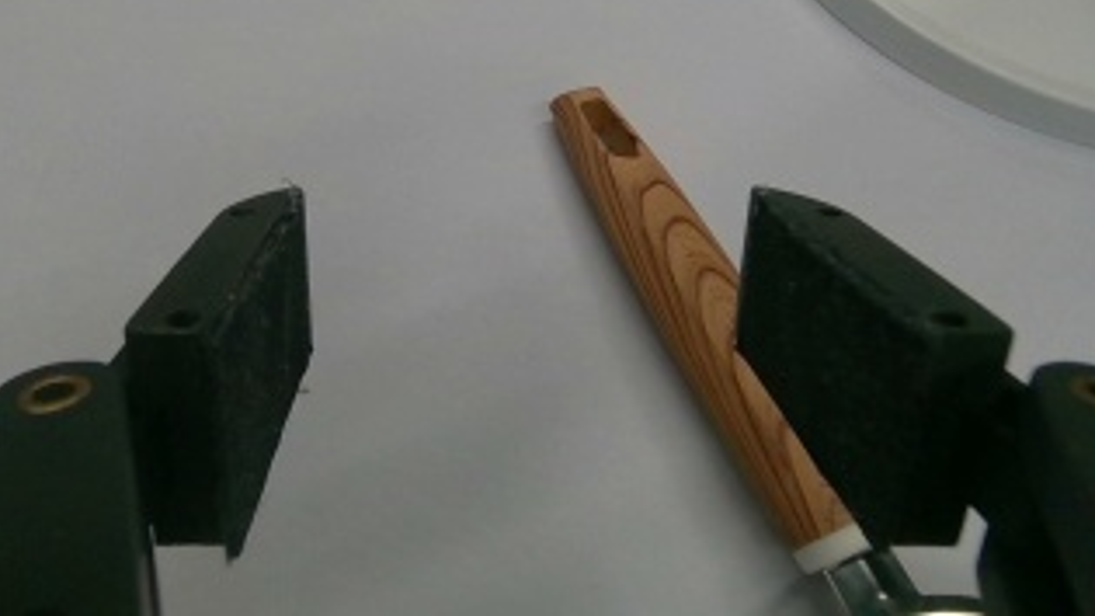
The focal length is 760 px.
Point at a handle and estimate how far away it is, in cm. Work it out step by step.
Position in the image: (672, 269)
Opposite edges: (583, 88), (833, 561)
Span in pixels = sqrt((833 - 583)^2 + (561 - 88)^2) = 535 px
Physical span ≈ 11.9 cm
Distance = focal length * physical span / span in pixels = 760 * 11.9 / 535 = 16.9 cm
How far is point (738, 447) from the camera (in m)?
0.146
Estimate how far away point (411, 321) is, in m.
0.170
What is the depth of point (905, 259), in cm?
8.1
